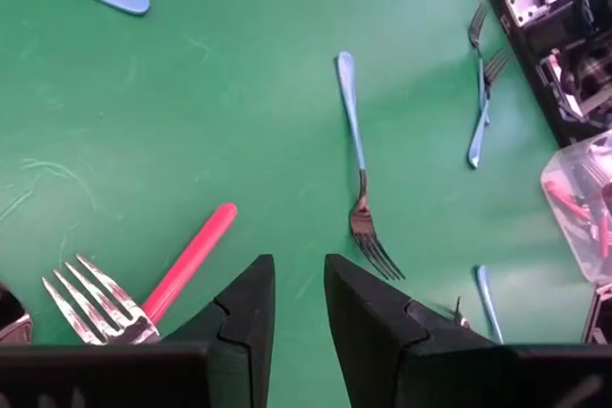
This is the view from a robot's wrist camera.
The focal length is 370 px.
fingertips to the red-pink fork seen at (x=189, y=266) ... 10.2 cm
